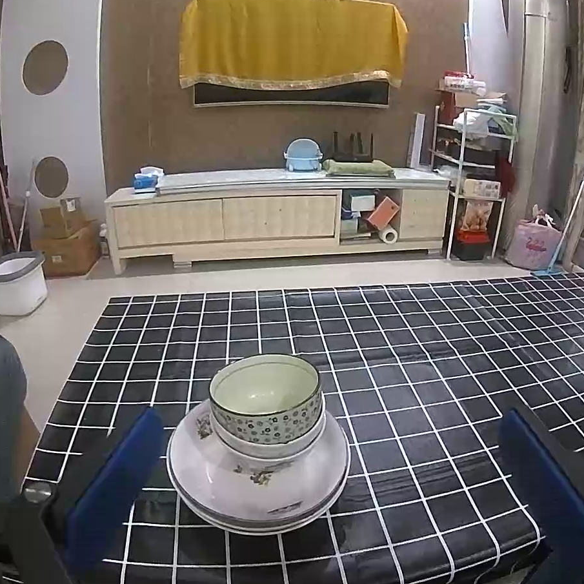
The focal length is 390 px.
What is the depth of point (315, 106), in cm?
183.9
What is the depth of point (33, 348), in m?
1.055
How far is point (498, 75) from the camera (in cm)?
190.4
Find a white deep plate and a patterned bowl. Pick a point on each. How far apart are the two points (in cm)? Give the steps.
White deep plate: pixel (206, 473), depth ≈ 30.3 cm
Patterned bowl: pixel (266, 397), depth ≈ 29.6 cm
Offset in the image plane ≈ 9.5 cm
Depth offset = 30.3 - 29.6 = 0.7 cm
Straight-line distance = sqrt(offset in the image plane^2 + depth offset^2) = sqrt(9.5^2 + 0.7^2) = 9.5 cm
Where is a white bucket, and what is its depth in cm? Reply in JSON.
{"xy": [16, 284], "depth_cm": 119.2}
